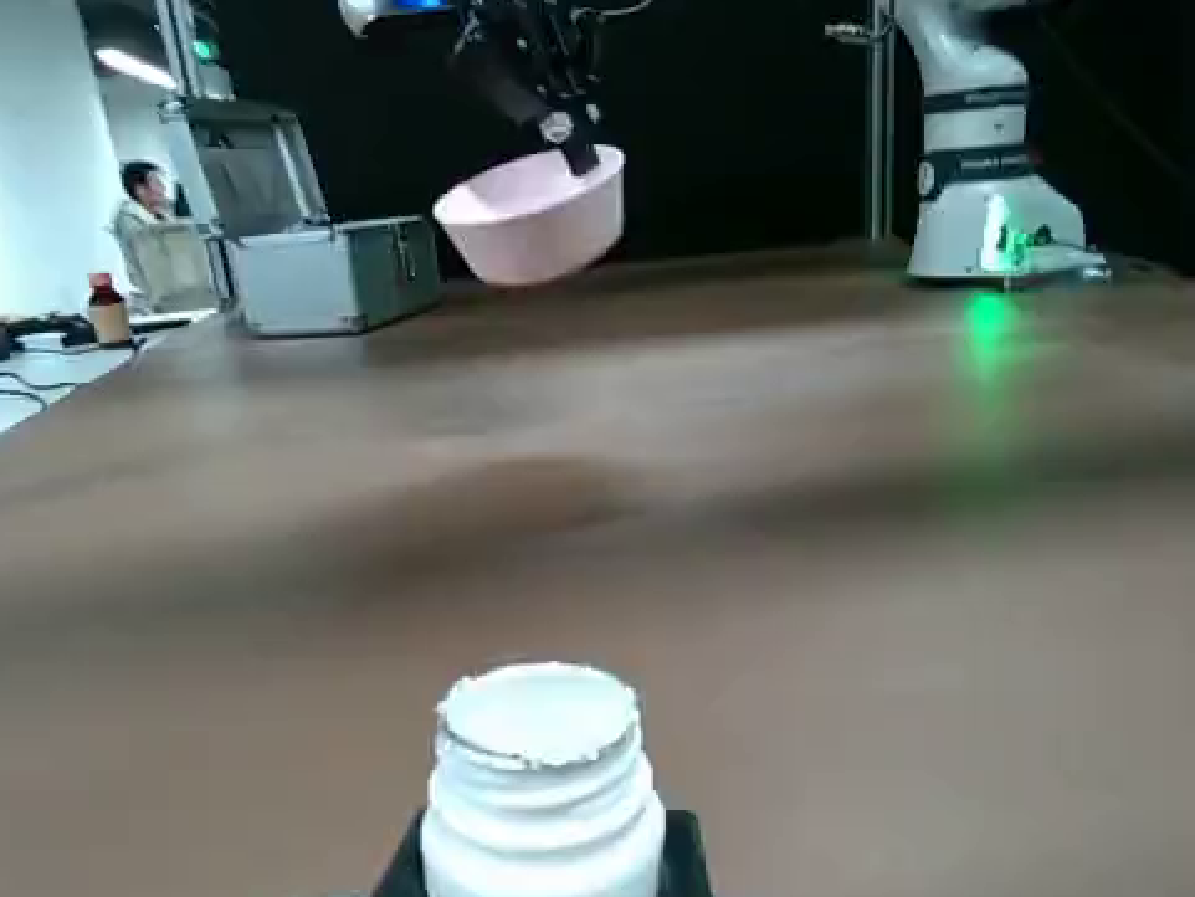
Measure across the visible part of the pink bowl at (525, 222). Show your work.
True size ≈ 9.6 cm
Edges: (455, 246), (622, 190)
Size in pixels = √((622 − 455)² + (246 − 190)²) = 176 px
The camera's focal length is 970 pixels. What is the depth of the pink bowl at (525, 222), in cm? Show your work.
Distance from the camera = focal length × true size ÷ size in pixels = 970 × 9.6 ÷ 176 = 52.9 cm
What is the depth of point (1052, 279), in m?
1.08
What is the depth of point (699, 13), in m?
1.58
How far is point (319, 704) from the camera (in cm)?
32.6
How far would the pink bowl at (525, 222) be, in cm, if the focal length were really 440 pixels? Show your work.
Distance from the camera = focal length × true size ÷ size in pixels = 440 × 9.6 ÷ 176 = 24.0 cm
